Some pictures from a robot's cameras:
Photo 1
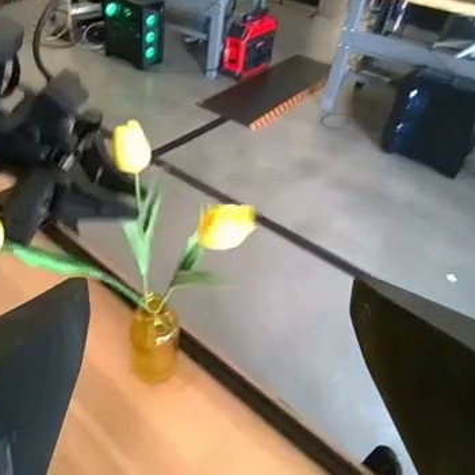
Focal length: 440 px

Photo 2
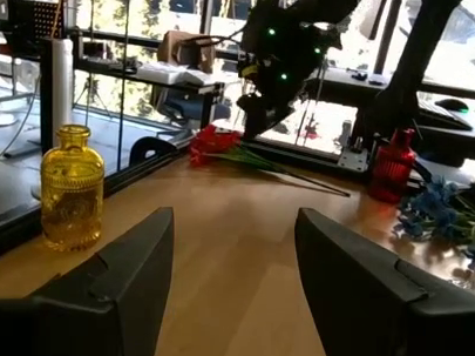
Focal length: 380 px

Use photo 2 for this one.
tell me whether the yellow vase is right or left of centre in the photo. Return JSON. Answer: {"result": "left"}
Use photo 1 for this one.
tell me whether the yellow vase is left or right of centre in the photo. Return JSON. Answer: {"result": "left"}
